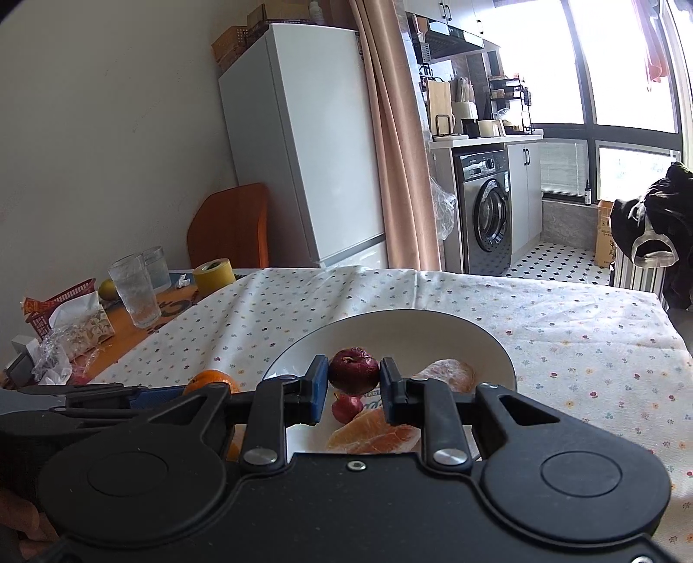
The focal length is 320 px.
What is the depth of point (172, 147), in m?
1.122
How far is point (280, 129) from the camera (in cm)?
96.3
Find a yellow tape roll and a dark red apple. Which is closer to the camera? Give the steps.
Yellow tape roll: at (215, 274), depth ≈ 56.5 cm
Dark red apple: at (352, 372), depth ≈ 12.4 cm
Compare the depths: 12.4 < 56.5
Closer to the camera: dark red apple
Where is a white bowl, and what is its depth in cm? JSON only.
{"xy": [417, 337], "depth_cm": 30.9}
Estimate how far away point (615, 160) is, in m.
1.762
